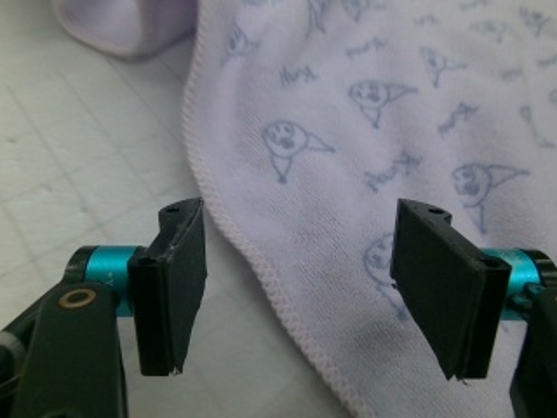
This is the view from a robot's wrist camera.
The estimated depth of the stitched hem at (242,242) from the camera is 114 mm.
From the look of it, the spot at pixel (310,283) is 117 mm from the camera.
Of the two, the spot at pixel (411,363) and the spot at pixel (134,87), the farther is the spot at pixel (134,87).
The camera is separated from the spot at pixel (300,192) by 114 mm.
As the crow flies, the stitched hem at (242,242) to the spot at pixel (261,251) is 7 mm.
Measured in 3D, the distance from the spot at pixel (298,188) to the spot at pixel (58,176) is 79 mm.
From the lens, the spot at pixel (298,188) is about 115 mm away.
The spot at pixel (261,251) has a depth from the camera of 116 mm.
